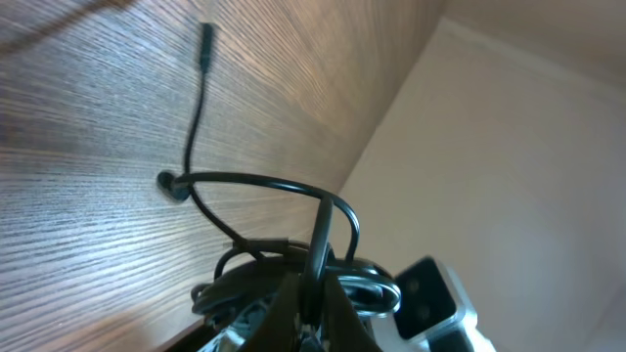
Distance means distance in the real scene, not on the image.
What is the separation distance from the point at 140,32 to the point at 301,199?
1.410ft

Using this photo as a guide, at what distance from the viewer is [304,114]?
375mm

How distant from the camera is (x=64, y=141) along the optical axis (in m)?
0.147

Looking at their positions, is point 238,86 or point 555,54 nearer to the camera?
point 238,86

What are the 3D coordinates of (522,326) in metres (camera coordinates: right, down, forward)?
(0.493, 0.352, 0.739)

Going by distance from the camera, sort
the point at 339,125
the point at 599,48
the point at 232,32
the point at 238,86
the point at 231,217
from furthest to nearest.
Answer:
the point at 599,48
the point at 339,125
the point at 231,217
the point at 238,86
the point at 232,32

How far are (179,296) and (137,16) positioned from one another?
0.957 feet

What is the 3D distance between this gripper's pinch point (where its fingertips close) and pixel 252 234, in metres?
0.357

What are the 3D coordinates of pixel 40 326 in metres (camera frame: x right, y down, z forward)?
(-0.169, 0.092, 0.195)

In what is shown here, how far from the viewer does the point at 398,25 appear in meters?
0.499

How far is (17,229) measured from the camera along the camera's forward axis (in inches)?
5.90

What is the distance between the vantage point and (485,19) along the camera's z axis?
28.16 inches

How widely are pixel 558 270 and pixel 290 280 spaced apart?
87.0cm

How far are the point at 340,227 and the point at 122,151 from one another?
70.8 centimetres

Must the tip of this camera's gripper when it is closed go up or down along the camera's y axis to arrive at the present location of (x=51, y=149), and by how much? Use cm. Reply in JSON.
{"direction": "up", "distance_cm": 4.6}

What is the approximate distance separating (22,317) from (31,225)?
0.220ft

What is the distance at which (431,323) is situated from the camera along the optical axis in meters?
0.182

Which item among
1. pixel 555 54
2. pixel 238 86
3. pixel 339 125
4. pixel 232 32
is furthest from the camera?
pixel 555 54

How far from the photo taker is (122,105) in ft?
0.534

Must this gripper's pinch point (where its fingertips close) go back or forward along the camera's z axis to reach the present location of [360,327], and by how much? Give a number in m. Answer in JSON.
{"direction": "back", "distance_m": 0.033}

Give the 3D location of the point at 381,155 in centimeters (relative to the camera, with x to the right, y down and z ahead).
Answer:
(17.8, -5.5, 82.8)

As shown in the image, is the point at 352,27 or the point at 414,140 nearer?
the point at 352,27

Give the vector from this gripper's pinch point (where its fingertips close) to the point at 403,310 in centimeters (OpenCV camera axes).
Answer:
(5.7, 5.0, 10.2)

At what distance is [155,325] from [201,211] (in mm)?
153

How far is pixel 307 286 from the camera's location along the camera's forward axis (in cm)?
8.5

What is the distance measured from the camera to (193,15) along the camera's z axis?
0.170 metres

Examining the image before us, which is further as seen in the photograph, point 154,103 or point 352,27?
point 352,27
